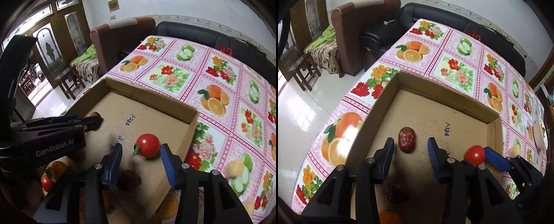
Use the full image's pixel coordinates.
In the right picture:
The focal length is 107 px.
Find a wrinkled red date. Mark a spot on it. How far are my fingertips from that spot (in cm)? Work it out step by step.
Where the fingertips would meet: pixel (410, 140), depth ≈ 13.1 cm
Wrinkled red date: pixel (406, 141), depth ≈ 12.4 cm
Ahead = object depth - fingertip depth = 12.4 - 13.1 = -0.7 cm
Right of the fingertips ≈ -0.4 cm
Down from the fingertips ≈ 0.0 cm
Total distance = sqrt(ahead^2 + right^2 + down^2) = sqrt((-0.7)^2 + (-0.4)^2 + 0.0^2) = 0.8 cm
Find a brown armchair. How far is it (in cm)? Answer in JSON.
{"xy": [355, 34], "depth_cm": 75.9}
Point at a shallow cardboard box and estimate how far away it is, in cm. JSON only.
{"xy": [381, 107], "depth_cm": 13.9}
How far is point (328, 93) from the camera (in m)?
1.037
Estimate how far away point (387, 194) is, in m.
0.104
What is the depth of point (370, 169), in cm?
6.7
